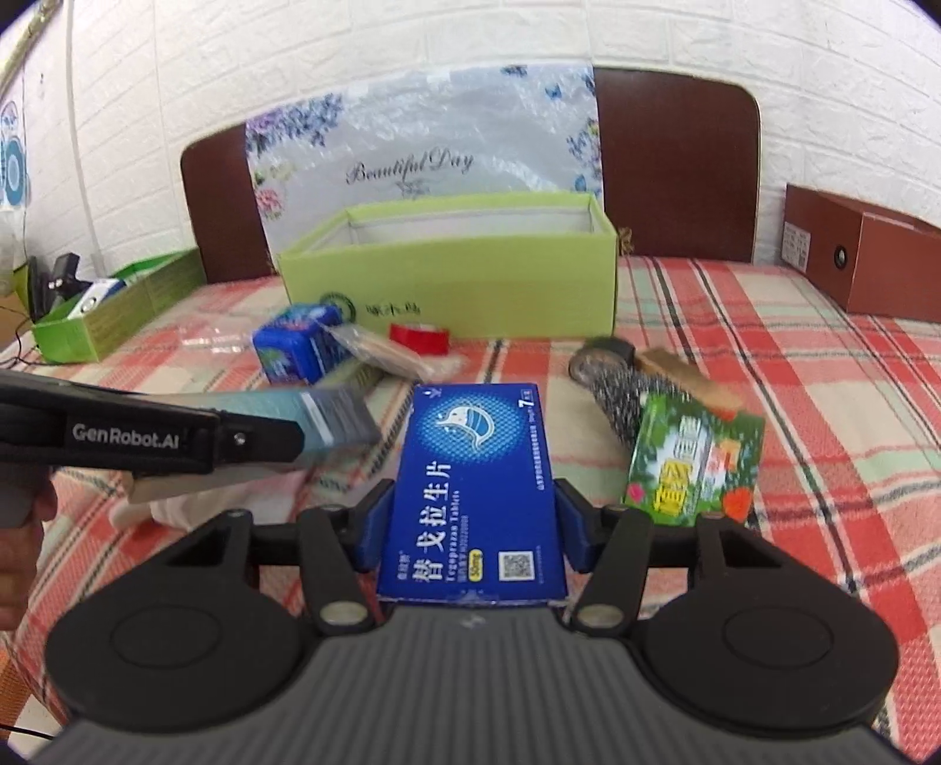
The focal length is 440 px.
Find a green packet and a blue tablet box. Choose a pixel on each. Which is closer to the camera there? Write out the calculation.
Green packet: at (693, 464), depth ≈ 17.6 cm
Blue tablet box: at (477, 489), depth ≈ 12.6 cm
Compare the depths: 12.6 < 17.6
Closer: blue tablet box
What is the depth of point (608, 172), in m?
0.46
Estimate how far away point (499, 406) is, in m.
0.16
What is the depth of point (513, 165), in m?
0.48
